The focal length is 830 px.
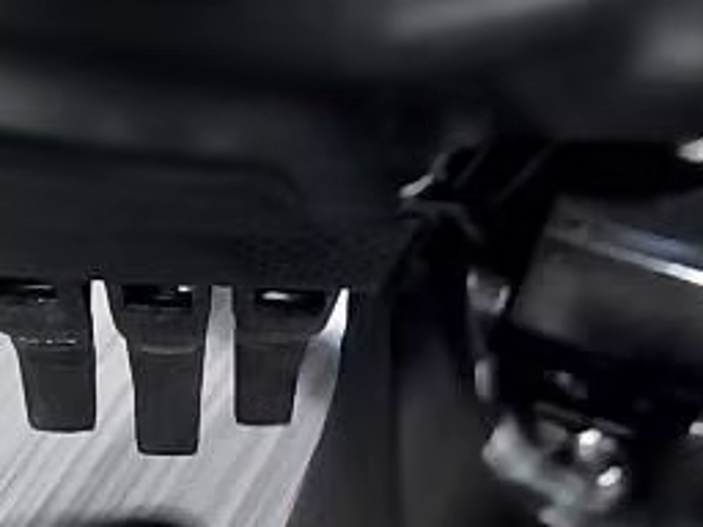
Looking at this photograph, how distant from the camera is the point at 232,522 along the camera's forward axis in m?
0.595

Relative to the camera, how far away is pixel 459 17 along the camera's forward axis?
0.058 meters

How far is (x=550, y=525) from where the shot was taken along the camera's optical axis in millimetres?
64

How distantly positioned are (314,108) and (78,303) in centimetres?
7.0

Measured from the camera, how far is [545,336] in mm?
70

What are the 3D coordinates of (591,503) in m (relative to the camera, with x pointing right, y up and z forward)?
(0.019, -0.019, 0.064)

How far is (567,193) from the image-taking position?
0.224 ft

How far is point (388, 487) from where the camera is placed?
0.074 m

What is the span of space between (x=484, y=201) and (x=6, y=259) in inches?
1.84

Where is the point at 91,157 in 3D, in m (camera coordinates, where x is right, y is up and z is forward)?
(-0.020, 0.008, 0.064)

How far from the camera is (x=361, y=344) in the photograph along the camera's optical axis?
0.274ft

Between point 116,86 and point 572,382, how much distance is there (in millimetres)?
42

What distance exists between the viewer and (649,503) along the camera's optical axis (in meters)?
0.065

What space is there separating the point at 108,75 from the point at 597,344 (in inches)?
1.68

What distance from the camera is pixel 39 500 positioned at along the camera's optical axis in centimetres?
55.7

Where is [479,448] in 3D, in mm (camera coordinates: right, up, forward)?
(10, -15, 67)
